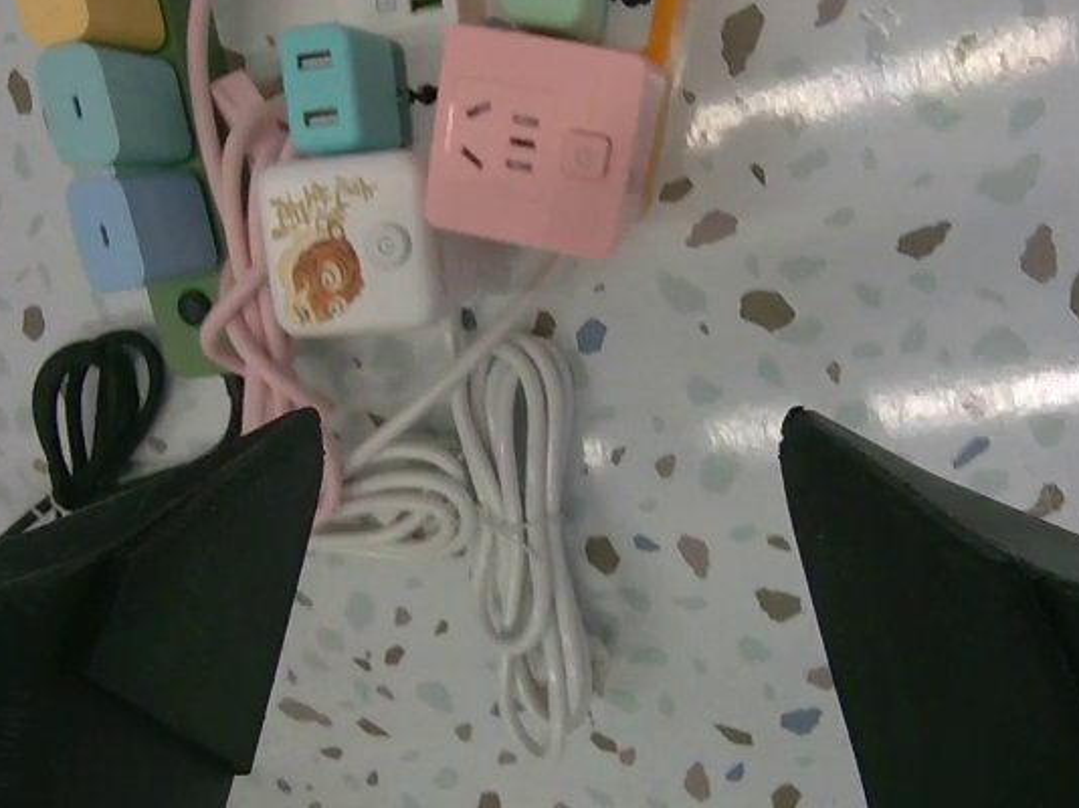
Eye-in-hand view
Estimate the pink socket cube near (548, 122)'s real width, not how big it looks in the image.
Roughly 6.3 centimetres.
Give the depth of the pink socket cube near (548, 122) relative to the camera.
Roughly 22.3 centimetres.
